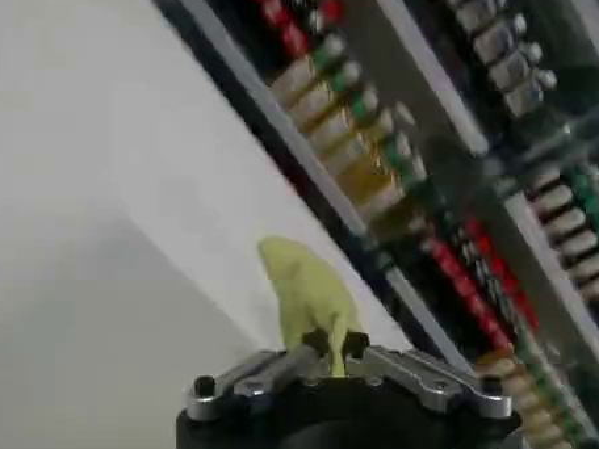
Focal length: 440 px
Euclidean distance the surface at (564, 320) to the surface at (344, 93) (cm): 116.1
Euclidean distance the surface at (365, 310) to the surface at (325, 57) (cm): 67.7
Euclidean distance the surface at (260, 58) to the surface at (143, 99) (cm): 72.8
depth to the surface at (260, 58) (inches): 40.9
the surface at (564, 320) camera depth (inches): 59.6
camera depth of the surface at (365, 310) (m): 0.559
